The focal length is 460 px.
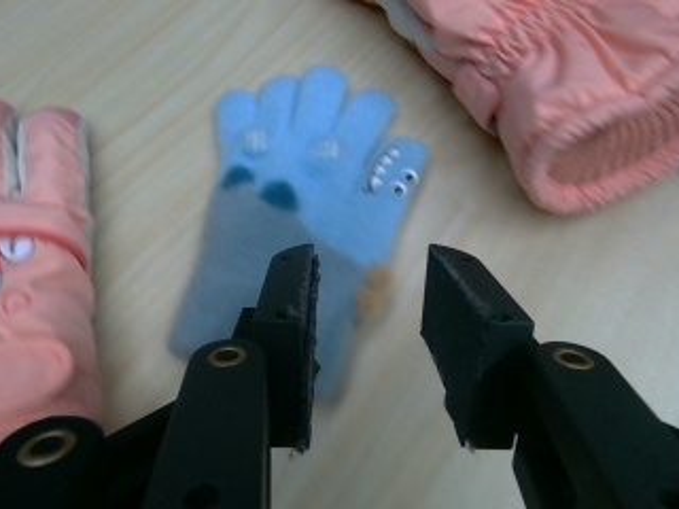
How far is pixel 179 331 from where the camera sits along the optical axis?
154mm

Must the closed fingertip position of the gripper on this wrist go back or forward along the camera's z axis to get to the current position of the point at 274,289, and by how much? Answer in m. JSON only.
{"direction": "back", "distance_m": 0.028}

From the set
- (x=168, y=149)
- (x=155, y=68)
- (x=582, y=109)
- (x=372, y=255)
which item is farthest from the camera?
(x=155, y=68)

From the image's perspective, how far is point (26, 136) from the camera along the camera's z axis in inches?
6.75

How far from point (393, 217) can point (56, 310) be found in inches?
4.53

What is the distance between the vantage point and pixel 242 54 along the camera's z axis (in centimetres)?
21.7

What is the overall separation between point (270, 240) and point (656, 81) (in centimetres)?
12.8

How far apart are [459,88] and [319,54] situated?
7.4cm

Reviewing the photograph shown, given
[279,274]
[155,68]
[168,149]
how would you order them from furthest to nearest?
[155,68] > [168,149] > [279,274]

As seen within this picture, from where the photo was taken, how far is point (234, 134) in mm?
192

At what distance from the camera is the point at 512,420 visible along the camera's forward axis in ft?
0.257

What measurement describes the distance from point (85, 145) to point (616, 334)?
20.9 centimetres

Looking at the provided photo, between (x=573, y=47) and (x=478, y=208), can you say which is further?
(x=478, y=208)

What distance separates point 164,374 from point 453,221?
0.116 metres

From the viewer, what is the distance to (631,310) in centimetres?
15.6

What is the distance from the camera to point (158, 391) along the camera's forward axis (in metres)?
0.151

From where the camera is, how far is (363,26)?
0.727ft

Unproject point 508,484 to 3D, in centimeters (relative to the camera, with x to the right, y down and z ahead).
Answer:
(5.0, 6.8, 13.6)

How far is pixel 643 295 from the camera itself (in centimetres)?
15.8

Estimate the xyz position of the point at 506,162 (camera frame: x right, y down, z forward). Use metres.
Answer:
(0.066, -0.037, 0.184)

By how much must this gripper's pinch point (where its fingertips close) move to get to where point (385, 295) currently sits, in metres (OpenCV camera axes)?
(0.008, 0.007, 0.048)

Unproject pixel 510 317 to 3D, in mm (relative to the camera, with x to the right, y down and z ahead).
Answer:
(28, 10, 76)

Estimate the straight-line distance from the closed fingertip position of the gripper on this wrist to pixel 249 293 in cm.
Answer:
5.2

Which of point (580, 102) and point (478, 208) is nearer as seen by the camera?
point (580, 102)

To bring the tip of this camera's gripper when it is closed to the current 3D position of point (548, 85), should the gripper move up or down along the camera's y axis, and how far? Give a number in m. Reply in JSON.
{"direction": "up", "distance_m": 0.058}

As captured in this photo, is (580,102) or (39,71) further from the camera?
(39,71)

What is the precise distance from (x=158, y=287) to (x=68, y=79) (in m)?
0.124
